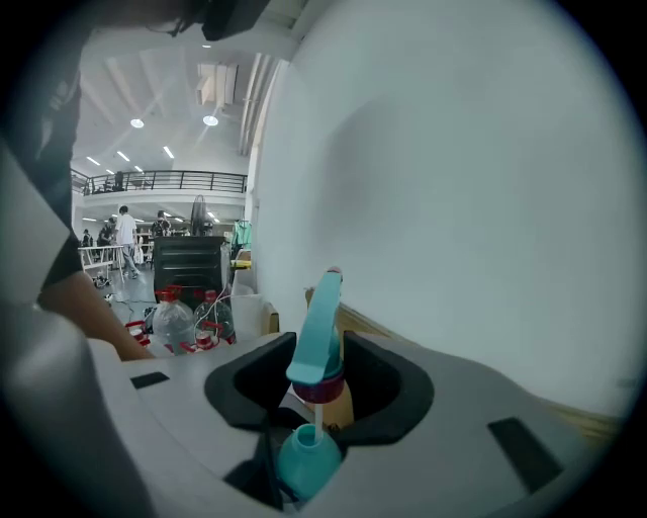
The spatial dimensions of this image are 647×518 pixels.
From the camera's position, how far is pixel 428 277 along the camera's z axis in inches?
5.49

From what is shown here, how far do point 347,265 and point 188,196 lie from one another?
7.61 meters

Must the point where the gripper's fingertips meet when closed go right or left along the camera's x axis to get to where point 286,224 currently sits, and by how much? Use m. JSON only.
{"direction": "left", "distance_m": 0.130}

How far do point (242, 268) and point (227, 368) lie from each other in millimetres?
2099

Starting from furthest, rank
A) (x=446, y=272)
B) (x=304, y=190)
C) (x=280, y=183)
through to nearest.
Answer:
1. (x=280, y=183)
2. (x=304, y=190)
3. (x=446, y=272)

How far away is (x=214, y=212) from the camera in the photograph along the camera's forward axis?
5.63 m

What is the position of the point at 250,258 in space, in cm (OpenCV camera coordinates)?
(-111.9, 5.1, 226.0)

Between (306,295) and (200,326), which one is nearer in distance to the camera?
(306,295)

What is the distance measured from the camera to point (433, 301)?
132mm

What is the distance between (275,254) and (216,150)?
7221mm

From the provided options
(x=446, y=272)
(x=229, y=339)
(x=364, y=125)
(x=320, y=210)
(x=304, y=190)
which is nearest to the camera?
(x=446, y=272)

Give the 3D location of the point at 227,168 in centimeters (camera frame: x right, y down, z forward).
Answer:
(-387.3, -360.1, 521.8)

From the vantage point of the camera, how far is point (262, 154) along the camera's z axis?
4.841 ft

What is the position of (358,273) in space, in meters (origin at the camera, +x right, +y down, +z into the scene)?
(0.058, 0.029, 0.234)

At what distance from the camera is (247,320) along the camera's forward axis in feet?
2.88

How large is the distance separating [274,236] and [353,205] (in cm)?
61.0

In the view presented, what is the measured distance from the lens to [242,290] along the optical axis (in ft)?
3.78

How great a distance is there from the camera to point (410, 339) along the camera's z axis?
0.15 m

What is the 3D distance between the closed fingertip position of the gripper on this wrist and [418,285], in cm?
12.2

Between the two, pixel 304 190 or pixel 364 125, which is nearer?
pixel 364 125

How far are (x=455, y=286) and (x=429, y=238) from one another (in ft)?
0.18

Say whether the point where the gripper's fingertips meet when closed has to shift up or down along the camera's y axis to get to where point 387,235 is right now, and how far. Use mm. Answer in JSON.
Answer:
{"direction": "up", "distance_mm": 79}

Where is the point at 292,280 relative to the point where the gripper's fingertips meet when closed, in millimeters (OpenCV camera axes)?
(-92, 35, 408)

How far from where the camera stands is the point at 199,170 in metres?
4.76

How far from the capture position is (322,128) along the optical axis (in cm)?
32.7

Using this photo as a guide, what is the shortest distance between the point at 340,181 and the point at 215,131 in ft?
26.12

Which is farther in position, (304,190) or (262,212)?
(262,212)
